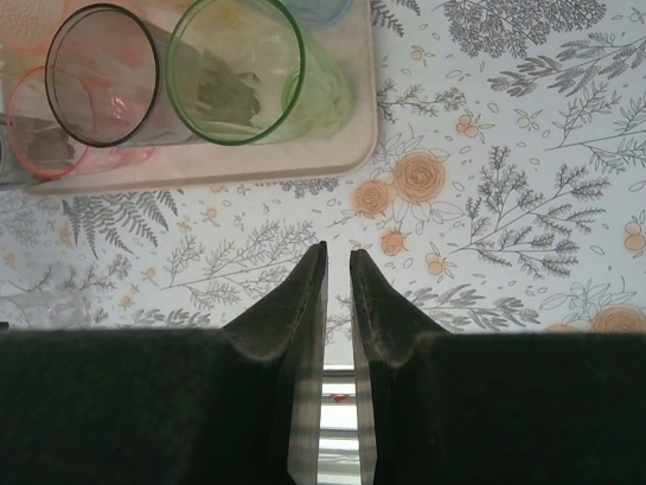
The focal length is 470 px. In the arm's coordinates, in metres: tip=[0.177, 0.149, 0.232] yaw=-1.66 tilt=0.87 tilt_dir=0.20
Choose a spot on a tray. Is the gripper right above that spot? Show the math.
Tray: pixel (205, 164)
Spot straight below the gripper: (434, 210)
Gap right in the picture: about -0.199 m
Gap up in the picture: about 0.036 m
Picture right, in the arm's axes = (cos(yaw), sin(yaw)) = (cos(-1.66), sin(-1.66)) = (-0.089, -0.996)
Picture up, in the arm's axes = (-sin(yaw), cos(yaw)) = (0.996, -0.089)
Move = gap right * picture right + gap up * picture up = -0.199 * (-0.089, -0.996) + 0.036 * (0.996, -0.089) = (0.054, 0.195) m
Target = tip + move = (0.177, 0.149) + (0.054, 0.195) = (0.231, 0.344) m
Length of the move = sqrt(0.054^2 + 0.195^2) = 0.202 m
Lined up (within 0.02 m)? 0.202 >= 0.02, so no
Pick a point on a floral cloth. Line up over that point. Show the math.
Floral cloth: pixel (537, 191)
Spot straight below the gripper: (434, 210)
Gap right in the picture: about 0.074 m
Gap up in the picture: about 0.015 m
Picture right, in the arm's axes = (cos(yaw), sin(yaw)) = (cos(-1.66), sin(-1.66)) = (-0.089, -0.996)
Picture up, in the arm's axes = (-sin(yaw), cos(yaw)) = (0.996, -0.089)
Move = gap right * picture right + gap up * picture up = 0.074 * (-0.089, -0.996) + 0.015 * (0.996, -0.089) = (0.008, -0.075) m
Target = tip + move = (0.177, 0.149) + (0.008, -0.075) = (0.185, 0.074) m
Length of the move = sqrt(0.008^2 + (-0.075)^2) = 0.075 m
Already lined up (within 0.02 m)? 0.075 >= 0.02, so no
